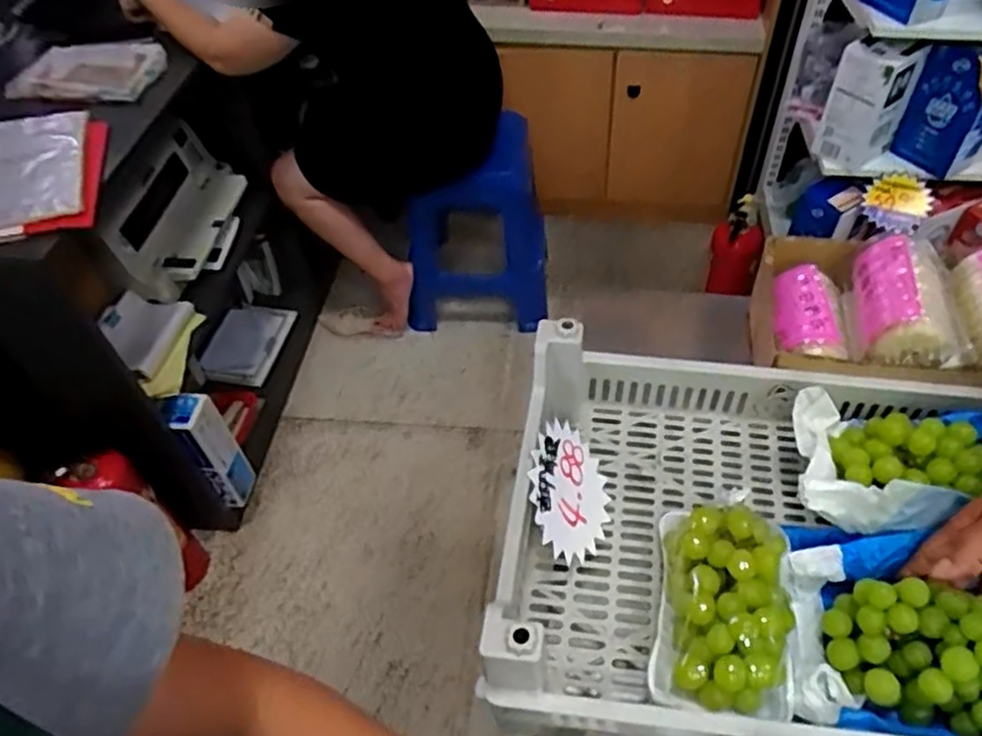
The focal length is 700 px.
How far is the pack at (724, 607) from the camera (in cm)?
61.5
